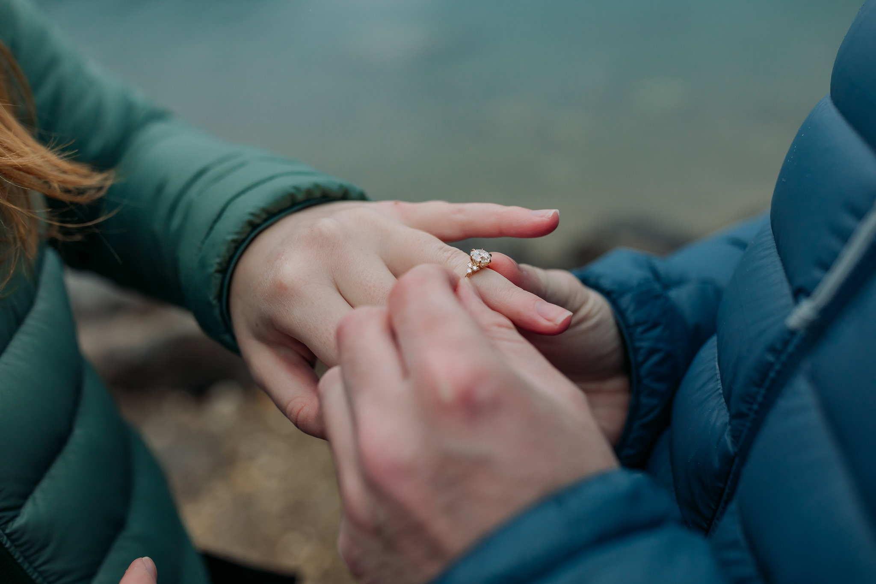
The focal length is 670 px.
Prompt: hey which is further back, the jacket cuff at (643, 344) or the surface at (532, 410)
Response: the jacket cuff at (643, 344)

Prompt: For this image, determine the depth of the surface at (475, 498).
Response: about 0.167 meters

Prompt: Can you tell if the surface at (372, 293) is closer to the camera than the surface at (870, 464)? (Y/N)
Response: N

